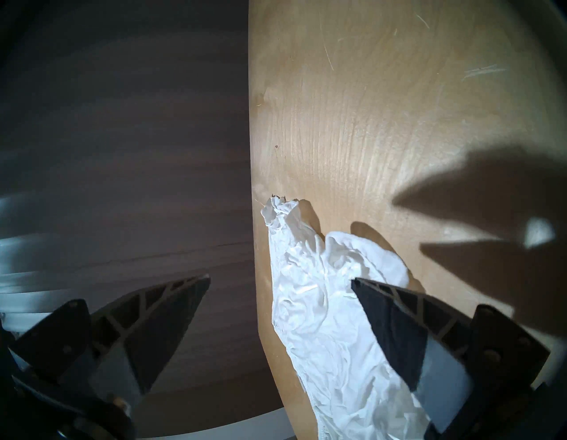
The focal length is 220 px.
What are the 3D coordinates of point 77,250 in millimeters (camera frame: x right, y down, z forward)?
(-1029, 164, 932)

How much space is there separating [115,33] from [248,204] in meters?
0.94

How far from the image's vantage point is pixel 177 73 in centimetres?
76.2

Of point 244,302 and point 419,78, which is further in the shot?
point 244,302

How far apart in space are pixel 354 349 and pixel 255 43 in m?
0.49

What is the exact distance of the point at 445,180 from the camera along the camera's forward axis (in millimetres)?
109

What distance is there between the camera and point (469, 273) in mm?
102

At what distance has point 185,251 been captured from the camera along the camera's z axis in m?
1.15

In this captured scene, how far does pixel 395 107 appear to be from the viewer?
0.13 m

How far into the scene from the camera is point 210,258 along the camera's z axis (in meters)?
1.22

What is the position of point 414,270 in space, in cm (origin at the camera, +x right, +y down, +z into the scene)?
(9.1, 3.6, 13.9)

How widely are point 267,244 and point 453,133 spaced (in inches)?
16.62

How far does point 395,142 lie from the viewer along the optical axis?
137mm

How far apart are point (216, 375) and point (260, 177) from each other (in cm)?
208.9

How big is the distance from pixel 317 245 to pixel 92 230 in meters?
1.17

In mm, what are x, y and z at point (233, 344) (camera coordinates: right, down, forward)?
(-376, 1025, 1660)

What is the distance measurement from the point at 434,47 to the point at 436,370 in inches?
5.93

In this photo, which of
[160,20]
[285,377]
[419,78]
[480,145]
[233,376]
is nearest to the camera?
[480,145]

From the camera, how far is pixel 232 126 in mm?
940

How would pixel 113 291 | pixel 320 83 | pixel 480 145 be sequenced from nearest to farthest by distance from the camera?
pixel 480 145 → pixel 320 83 → pixel 113 291

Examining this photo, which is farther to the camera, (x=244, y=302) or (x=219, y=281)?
(x=244, y=302)

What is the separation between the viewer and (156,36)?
25.97 inches

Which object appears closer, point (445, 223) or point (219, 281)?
point (445, 223)
